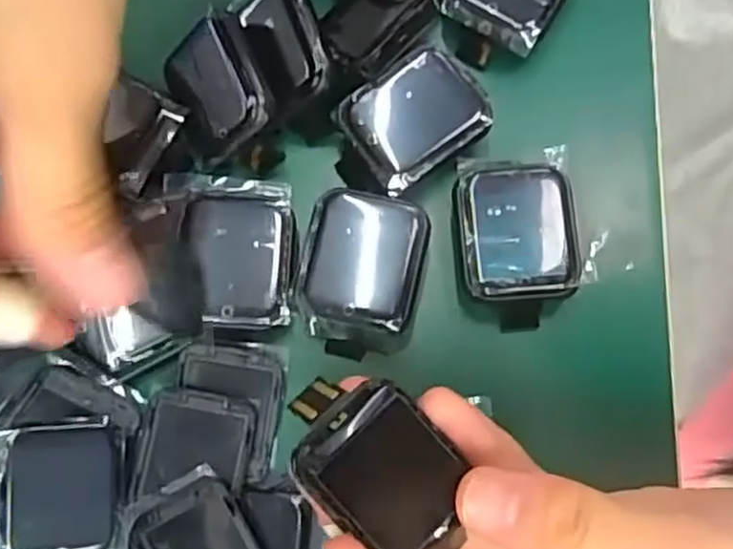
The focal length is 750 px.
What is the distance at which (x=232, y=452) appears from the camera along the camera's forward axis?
0.729 ft

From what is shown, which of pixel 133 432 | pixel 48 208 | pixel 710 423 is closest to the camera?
pixel 48 208

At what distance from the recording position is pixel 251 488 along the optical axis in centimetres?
22.4

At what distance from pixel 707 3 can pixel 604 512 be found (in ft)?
1.09

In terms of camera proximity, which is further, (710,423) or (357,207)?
(710,423)

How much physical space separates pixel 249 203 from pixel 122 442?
0.08 metres

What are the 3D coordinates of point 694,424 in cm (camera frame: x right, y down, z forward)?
(16.6, 7.6, 37.5)

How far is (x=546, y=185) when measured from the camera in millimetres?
229

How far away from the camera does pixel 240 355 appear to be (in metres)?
0.23

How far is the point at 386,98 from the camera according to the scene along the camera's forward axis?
0.774 ft

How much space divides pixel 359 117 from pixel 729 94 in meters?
0.26

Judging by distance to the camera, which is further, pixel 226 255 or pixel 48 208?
pixel 226 255

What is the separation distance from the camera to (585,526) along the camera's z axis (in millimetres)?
163

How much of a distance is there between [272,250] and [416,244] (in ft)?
0.14

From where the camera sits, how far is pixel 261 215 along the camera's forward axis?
0.23 meters

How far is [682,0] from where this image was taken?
401 mm

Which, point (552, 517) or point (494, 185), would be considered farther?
point (494, 185)

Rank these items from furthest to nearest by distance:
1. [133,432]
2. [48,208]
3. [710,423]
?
1. [710,423]
2. [133,432]
3. [48,208]

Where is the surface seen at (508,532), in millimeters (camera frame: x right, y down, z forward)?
(32, 58, 166)

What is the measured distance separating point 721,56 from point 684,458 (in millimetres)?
209

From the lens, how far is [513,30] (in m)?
0.24

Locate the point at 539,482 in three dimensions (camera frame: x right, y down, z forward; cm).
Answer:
(4.0, 4.8, 17.2)

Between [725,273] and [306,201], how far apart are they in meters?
0.25
